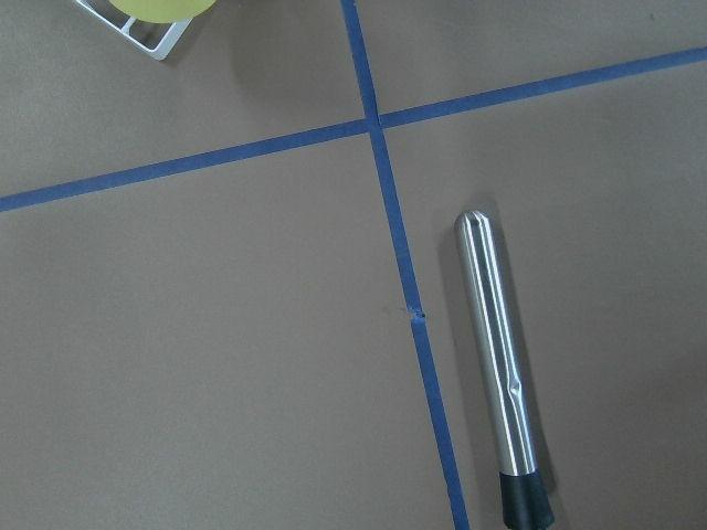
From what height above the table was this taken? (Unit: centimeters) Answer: Around 35.7 centimeters
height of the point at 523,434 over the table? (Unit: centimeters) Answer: Around 1.7 centimeters
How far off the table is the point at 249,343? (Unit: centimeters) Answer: Around 0.0 centimeters
